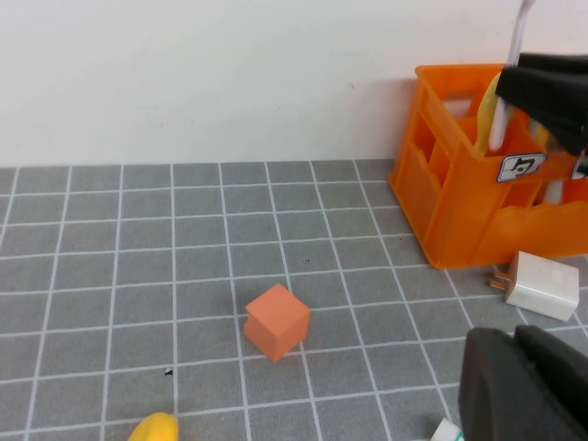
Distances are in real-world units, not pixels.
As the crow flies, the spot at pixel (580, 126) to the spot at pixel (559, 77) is 3.6 centimetres.
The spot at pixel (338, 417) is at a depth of 41.7 centimetres.
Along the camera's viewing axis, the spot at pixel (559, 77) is 38.5 centimetres out.
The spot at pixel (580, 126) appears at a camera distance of 38.2 centimetres.
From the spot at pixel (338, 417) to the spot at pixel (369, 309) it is 10.8 centimetres.
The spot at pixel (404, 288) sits 51.2 centimetres from the camera.
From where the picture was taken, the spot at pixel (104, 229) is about 53.2 centimetres away.
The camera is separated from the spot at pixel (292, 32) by 51.7 centimetres.
